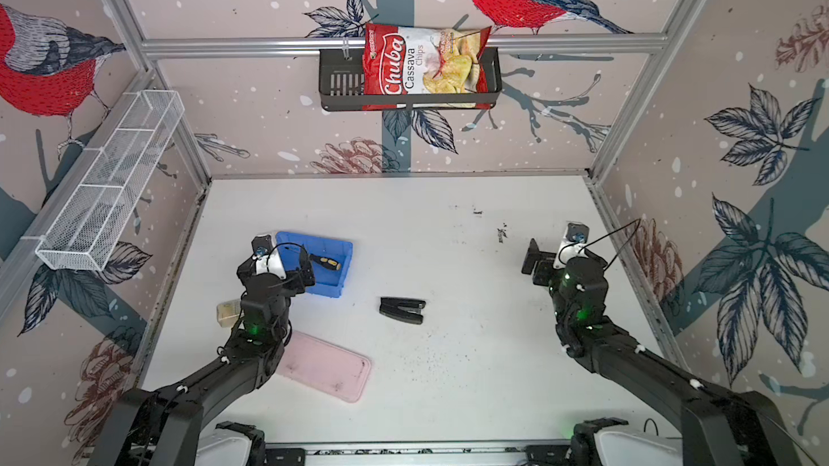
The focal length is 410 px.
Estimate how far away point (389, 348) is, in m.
0.897
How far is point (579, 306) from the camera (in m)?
0.668
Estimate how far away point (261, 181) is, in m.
1.257
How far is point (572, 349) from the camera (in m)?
0.651
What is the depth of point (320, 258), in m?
1.019
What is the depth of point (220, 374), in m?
0.548
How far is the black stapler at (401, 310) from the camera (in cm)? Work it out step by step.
Actual size: about 9.8 cm
Edges: (380, 306), (422, 313)
Apparent size = sqrt((422 - 380)^2 + (313 - 306)^2) = 43 px
Distance from the camera = focal length * actual size / apparent size = 410 * 9.8 / 43 = 93.4 cm
